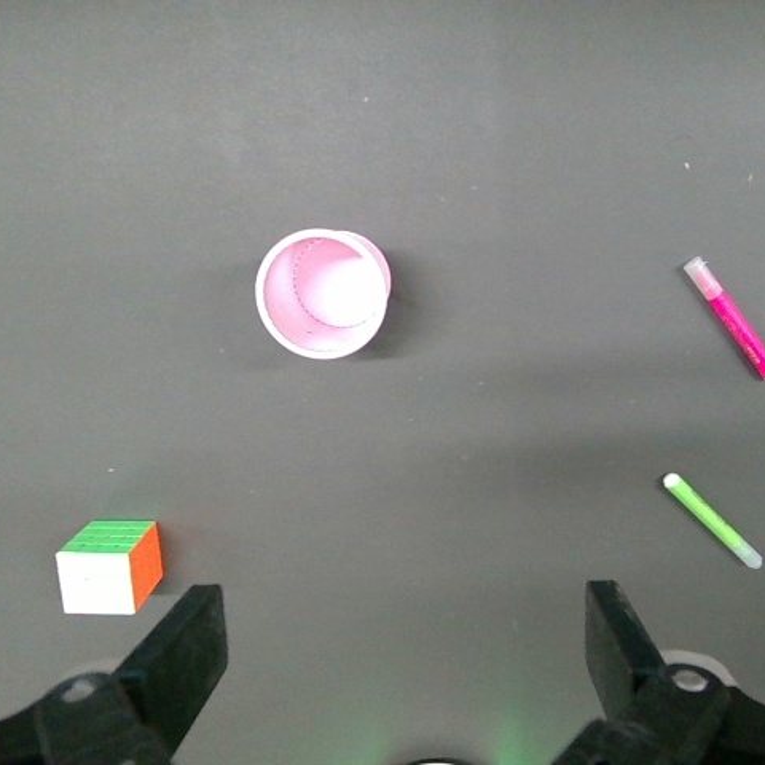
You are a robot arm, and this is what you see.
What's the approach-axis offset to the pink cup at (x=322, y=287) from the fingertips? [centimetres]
36

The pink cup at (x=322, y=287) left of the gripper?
Yes

